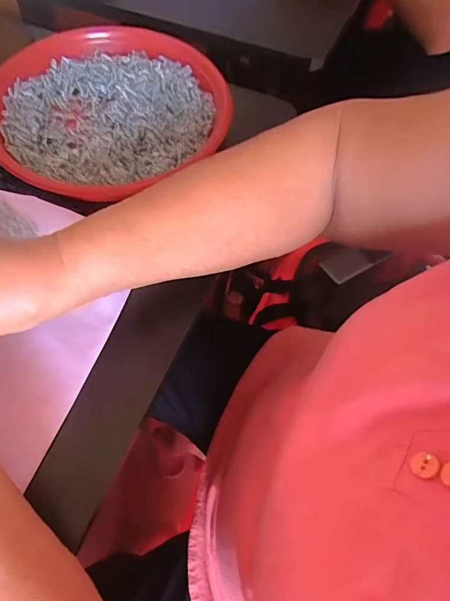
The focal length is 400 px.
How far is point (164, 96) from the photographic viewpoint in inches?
17.83

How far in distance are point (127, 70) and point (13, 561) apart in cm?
46.9

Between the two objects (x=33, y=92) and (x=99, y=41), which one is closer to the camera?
(x=33, y=92)

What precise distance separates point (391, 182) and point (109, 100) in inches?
12.05

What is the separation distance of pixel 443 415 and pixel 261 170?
0.186m

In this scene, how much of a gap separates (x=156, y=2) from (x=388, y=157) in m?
0.605

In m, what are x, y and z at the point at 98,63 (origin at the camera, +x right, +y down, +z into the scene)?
(-0.142, -0.246, 0.478)

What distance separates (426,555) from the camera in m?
0.163

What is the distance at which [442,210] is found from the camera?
26.6cm

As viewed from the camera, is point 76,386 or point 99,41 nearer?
point 76,386

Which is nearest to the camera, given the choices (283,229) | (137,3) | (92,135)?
(283,229)

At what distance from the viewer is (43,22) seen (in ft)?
2.042

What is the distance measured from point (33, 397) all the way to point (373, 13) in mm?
651

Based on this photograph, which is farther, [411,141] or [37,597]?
[411,141]

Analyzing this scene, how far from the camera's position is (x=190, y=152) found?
16.91 inches

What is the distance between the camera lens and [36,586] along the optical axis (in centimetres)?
16.5

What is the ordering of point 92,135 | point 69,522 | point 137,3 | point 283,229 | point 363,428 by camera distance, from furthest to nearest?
point 137,3
point 92,135
point 283,229
point 69,522
point 363,428

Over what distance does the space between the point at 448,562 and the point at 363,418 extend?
0.076 meters

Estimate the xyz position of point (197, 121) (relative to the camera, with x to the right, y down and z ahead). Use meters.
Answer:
(-0.033, -0.170, 0.446)

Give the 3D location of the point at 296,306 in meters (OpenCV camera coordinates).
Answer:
(0.113, 0.020, 0.704)

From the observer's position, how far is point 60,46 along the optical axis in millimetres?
479

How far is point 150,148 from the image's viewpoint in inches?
16.63

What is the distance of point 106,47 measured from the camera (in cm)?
49.1
